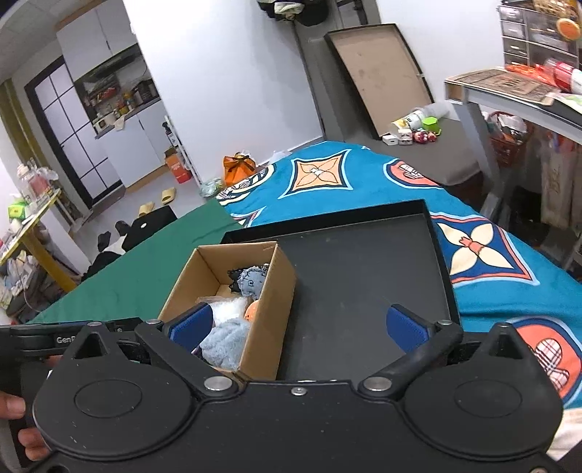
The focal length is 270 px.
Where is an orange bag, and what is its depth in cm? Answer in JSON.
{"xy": [239, 166], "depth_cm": 153.2}
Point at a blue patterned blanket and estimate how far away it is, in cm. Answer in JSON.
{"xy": [502, 279], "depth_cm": 33.1}
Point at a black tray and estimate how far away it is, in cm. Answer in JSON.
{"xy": [358, 261], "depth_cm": 45.0}
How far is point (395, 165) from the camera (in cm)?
62.8
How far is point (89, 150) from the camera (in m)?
2.40
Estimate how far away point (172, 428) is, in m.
0.04
